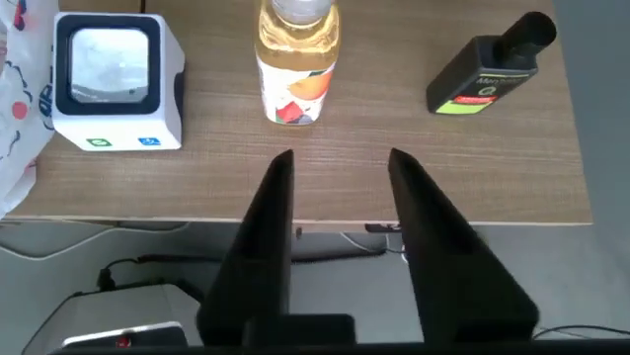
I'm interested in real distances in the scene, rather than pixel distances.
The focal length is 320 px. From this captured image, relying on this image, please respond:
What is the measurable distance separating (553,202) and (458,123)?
146 mm

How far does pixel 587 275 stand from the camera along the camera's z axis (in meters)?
1.151

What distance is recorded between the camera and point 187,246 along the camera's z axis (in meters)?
0.955

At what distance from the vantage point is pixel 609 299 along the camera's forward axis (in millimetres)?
1143

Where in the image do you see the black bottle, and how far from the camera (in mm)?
(489,67), 288 mm

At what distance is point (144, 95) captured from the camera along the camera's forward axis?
0.293 meters

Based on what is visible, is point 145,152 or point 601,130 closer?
point 145,152

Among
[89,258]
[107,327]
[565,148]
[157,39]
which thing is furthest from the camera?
[89,258]

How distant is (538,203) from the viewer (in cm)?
37.6

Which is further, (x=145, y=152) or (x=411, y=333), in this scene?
(x=411, y=333)

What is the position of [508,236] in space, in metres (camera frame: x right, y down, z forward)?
(0.689, 0.211, 1.140)

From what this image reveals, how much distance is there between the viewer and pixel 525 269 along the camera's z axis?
1.122 m

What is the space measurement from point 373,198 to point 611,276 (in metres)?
1.346

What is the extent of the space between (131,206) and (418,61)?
368mm

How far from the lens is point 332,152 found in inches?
14.16

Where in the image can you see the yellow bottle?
(298, 59)

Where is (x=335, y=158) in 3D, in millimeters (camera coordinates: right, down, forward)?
(23, -21, 358)

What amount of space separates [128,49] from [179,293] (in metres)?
0.666

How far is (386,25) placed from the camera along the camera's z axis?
0.411 metres
